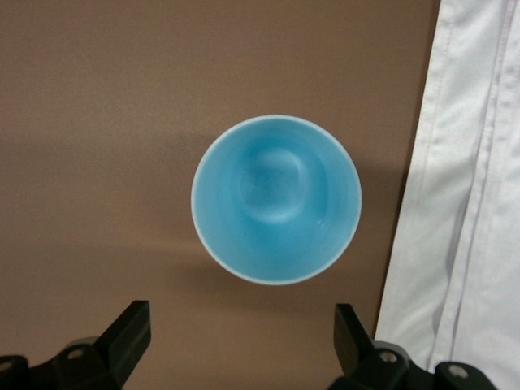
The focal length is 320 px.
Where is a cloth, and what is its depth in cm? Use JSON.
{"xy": [450, 308], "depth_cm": 22.9}
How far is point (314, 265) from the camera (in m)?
0.153
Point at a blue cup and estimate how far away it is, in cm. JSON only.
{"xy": [277, 188], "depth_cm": 22.3}
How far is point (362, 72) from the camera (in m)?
0.212
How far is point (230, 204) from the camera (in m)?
0.214
